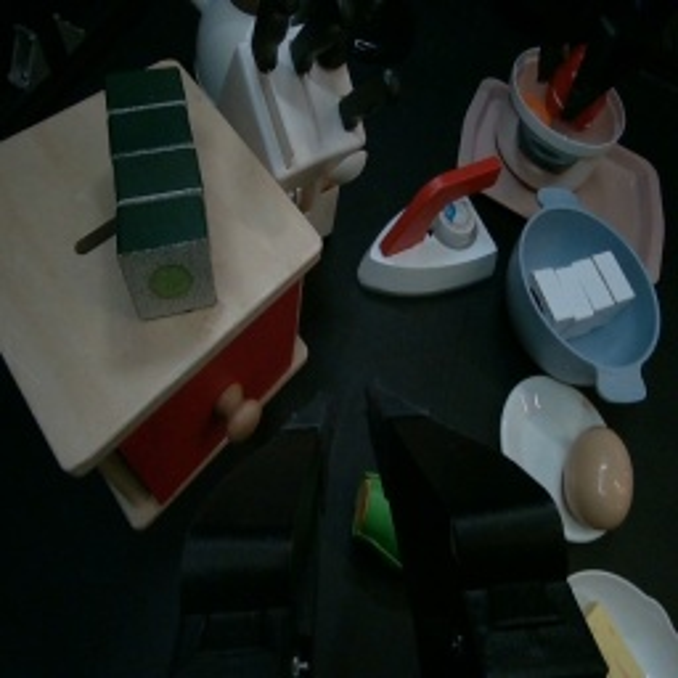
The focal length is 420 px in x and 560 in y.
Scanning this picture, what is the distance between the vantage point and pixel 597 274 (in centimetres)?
35.4

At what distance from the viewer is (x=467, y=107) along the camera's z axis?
467mm

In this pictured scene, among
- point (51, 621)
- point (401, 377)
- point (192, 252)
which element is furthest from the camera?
point (401, 377)

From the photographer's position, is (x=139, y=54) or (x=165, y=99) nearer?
(x=165, y=99)

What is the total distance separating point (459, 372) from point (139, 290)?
25.4cm

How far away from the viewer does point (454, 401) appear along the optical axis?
33.6cm

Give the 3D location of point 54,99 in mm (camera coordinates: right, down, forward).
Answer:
(-268, -171, 385)

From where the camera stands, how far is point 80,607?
0.252m

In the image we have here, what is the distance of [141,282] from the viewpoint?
0.174 metres

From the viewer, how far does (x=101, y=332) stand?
186 mm

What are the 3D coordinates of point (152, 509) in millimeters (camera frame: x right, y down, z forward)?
(-122, 82, 267)

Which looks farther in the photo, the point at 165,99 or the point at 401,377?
the point at 401,377

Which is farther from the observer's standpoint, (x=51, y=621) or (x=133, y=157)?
(x=51, y=621)

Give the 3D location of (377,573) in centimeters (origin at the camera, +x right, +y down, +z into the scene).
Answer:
(2.5, 11.8, 28.1)

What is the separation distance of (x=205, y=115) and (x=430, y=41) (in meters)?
0.369

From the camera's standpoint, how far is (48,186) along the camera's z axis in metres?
0.208

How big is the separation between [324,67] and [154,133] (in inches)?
4.73

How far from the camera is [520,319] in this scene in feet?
1.106

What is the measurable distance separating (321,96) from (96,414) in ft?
0.614

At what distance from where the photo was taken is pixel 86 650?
0.804ft

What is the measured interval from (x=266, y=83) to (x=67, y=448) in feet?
0.591

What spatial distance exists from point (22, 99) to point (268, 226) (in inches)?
12.55

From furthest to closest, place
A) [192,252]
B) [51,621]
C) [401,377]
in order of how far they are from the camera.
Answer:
[401,377] > [51,621] > [192,252]
